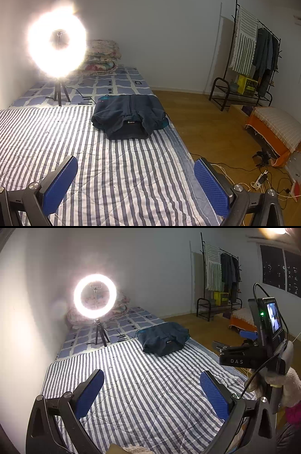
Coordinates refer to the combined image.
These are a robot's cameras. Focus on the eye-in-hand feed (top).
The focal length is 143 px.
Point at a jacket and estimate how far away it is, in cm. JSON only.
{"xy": [129, 116], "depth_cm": 54.2}
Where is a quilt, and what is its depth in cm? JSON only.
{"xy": [122, 185], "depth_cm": 36.0}
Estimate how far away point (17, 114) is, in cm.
60.3
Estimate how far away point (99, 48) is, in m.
1.165
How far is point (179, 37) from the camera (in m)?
1.787
